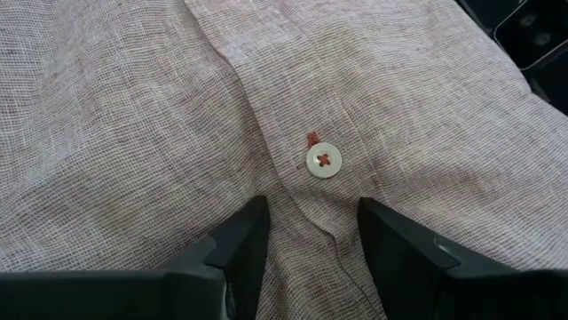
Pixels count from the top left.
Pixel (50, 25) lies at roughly 12.8 cm from the camera.
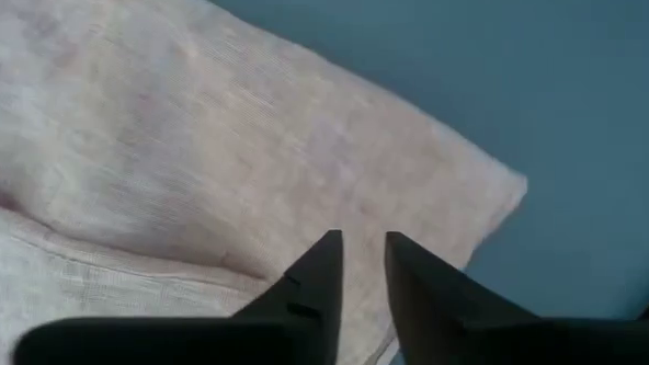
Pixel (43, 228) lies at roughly 18.2 cm from the camera.
